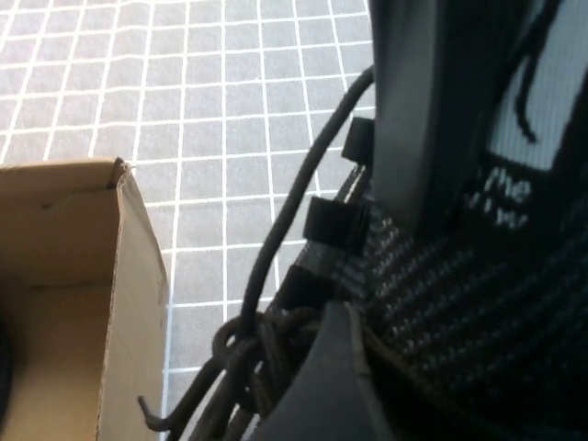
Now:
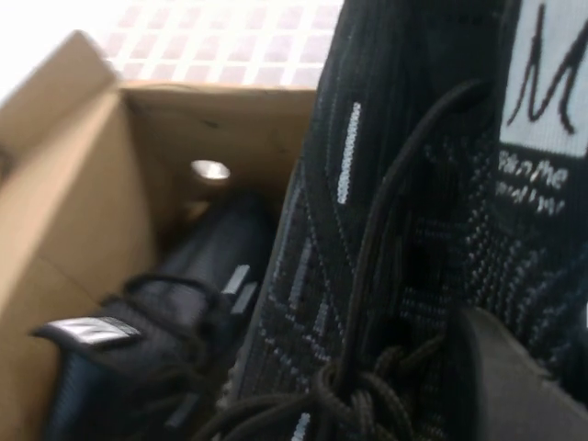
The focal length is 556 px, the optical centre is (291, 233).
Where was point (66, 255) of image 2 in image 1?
out of view
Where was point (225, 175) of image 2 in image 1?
out of view
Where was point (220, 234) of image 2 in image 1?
out of view
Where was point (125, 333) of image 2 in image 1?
out of view
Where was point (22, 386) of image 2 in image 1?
out of view
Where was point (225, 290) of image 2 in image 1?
out of view
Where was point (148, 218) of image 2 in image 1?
out of view
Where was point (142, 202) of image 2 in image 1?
out of view
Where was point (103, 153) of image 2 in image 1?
out of view
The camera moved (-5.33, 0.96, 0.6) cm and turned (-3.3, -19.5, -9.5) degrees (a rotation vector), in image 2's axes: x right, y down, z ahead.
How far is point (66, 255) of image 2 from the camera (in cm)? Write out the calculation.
In image 1: out of view, so can't triangulate
Depth by eye ≈ 34.5 cm
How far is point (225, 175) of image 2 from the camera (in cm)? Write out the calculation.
In image 1: out of view, so can't triangulate
Depth by eye ≈ 42.9 cm
